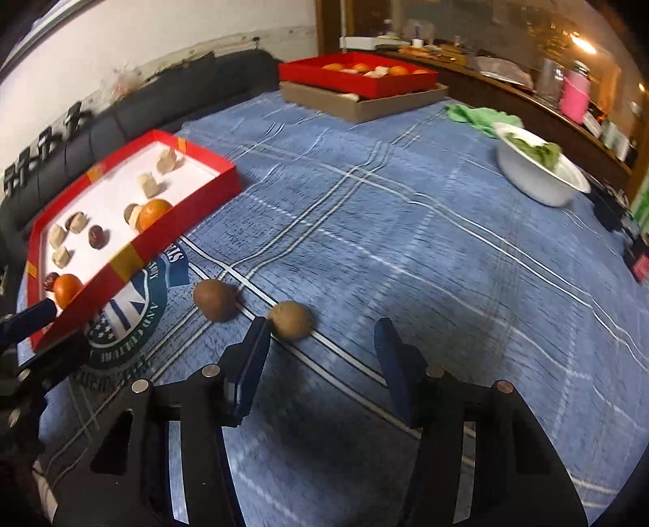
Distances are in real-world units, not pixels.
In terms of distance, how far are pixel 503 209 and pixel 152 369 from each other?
31.8 cm

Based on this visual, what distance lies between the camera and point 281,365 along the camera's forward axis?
0.404 ft

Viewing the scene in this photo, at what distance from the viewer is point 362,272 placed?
15.7 cm

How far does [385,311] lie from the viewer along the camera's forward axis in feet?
0.46

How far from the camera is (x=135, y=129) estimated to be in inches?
29.46

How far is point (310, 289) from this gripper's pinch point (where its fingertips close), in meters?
0.03

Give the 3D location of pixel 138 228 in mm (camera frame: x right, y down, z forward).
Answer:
(-161, -32, 175)

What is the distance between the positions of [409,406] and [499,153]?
0.31m

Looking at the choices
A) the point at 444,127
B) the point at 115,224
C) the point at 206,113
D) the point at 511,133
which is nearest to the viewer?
the point at 115,224

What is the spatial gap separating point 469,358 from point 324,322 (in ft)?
0.29

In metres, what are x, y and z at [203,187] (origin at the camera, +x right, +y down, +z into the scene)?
(-0.098, -0.065, 0.186)

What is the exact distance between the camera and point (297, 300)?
0.476 ft

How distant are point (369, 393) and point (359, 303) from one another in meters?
0.05

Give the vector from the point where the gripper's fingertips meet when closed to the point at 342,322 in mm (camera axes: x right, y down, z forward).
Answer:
(11, -4, 8)

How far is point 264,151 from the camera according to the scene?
10.55 inches

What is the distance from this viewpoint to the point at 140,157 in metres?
0.29

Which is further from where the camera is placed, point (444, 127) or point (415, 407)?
point (444, 127)

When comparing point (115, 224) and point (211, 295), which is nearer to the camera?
point (211, 295)

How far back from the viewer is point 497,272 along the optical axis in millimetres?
151

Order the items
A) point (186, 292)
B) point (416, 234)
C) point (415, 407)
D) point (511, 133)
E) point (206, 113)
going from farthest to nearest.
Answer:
1. point (206, 113)
2. point (511, 133)
3. point (416, 234)
4. point (186, 292)
5. point (415, 407)

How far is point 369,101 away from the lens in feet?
0.97

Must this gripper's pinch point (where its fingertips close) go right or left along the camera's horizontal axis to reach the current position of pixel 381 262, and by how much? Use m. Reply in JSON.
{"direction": "right", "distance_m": 0.039}

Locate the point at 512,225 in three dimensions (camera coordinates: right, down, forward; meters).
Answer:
(0.178, -0.036, 0.180)

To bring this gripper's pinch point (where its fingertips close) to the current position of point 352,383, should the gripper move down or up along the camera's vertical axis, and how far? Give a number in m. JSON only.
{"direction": "down", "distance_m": 0.024}

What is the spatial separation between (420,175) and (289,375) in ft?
0.70

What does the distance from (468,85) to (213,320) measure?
82.4 centimetres

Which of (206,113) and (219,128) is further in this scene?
(206,113)
